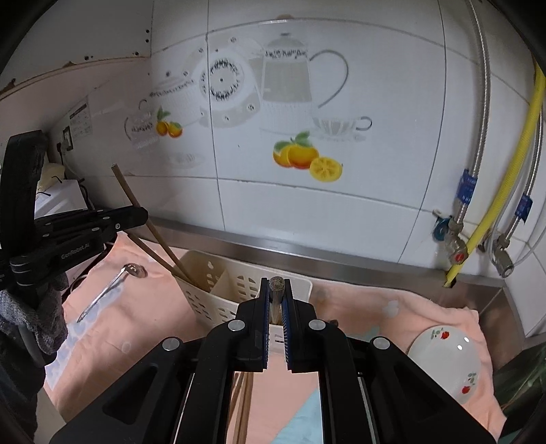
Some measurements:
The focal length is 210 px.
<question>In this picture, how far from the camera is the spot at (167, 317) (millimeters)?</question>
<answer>Roughly 364 mm.</answer>
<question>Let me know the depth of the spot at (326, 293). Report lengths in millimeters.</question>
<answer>It's 372 mm away.</answer>
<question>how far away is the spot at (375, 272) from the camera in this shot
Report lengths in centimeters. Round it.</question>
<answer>32 cm or so.</answer>
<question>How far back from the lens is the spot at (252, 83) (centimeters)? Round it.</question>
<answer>The camera is 23 cm from the spot at (252, 83).</answer>
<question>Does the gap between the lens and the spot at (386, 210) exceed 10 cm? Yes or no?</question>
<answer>Yes</answer>
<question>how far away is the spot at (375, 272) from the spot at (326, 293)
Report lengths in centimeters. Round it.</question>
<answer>Best guess: 10 cm.</answer>
